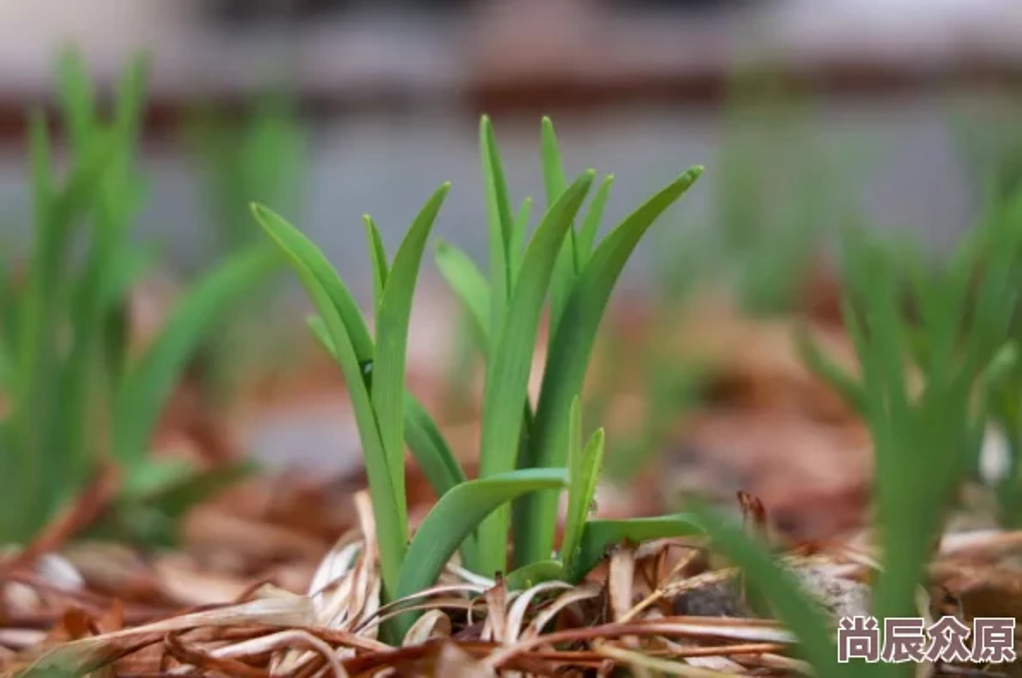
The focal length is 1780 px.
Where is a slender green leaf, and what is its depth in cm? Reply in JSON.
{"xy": [520, 363], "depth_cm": 48.4}
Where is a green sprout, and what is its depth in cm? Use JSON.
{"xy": [506, 406], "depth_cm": 48.6}
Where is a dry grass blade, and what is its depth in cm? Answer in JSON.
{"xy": [178, 623], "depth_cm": 47.9}
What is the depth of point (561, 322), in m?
0.504
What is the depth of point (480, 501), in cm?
46.0
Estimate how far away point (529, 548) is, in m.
0.503
